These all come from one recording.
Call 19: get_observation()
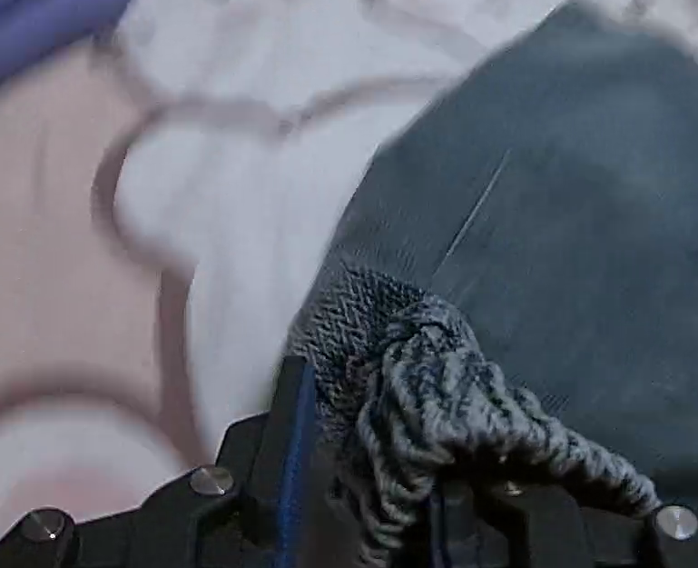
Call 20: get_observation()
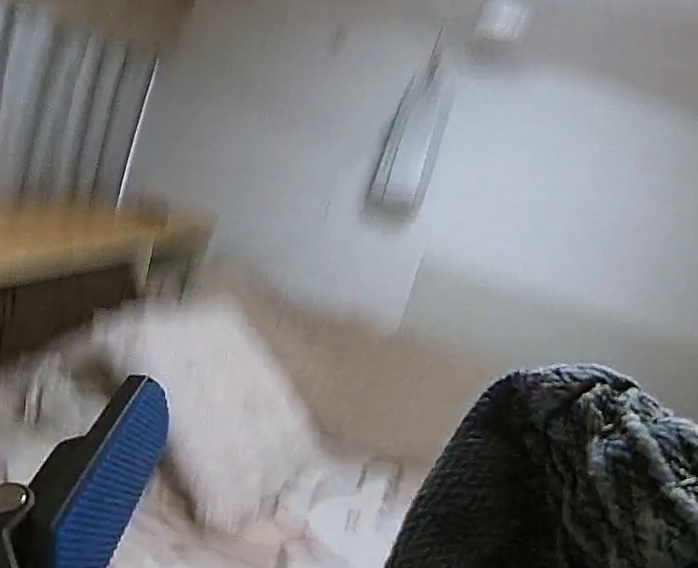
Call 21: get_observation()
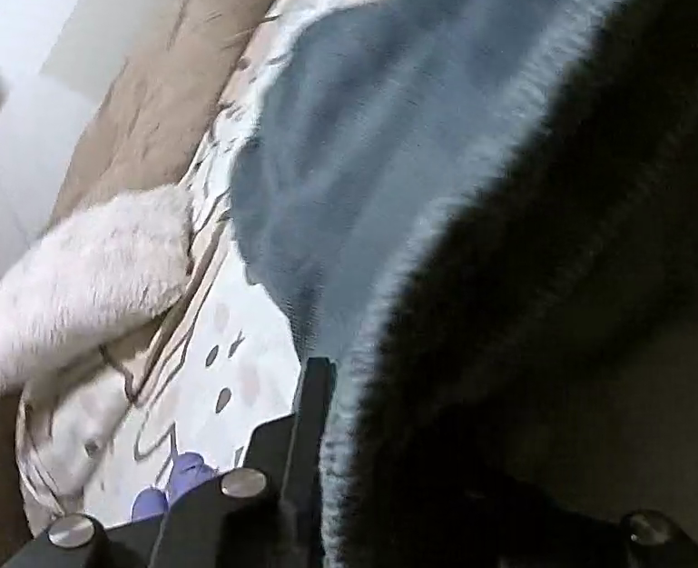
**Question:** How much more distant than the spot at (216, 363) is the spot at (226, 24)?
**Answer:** 17.8 inches

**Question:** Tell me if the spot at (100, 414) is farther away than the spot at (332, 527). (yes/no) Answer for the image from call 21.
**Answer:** Yes

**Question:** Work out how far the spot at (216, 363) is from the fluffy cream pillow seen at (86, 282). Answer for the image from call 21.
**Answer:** 10.4 inches

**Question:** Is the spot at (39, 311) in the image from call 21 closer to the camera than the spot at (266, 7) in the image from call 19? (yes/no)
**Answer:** No

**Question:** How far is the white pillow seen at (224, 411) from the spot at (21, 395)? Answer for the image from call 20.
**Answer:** 13.8 inches

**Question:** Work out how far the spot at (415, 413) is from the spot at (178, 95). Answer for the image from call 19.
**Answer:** 8.6 inches

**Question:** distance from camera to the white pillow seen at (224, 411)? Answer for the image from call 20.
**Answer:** 34.4 inches

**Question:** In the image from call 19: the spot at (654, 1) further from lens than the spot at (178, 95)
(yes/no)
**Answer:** Yes

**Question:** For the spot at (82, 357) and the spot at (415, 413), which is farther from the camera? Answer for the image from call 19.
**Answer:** The spot at (82, 357)

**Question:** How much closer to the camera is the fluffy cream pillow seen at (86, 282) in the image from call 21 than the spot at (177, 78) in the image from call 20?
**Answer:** 31.3 inches

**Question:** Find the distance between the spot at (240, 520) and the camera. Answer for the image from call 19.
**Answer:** 3.0 inches

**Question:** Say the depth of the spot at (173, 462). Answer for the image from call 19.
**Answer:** 5.9 inches

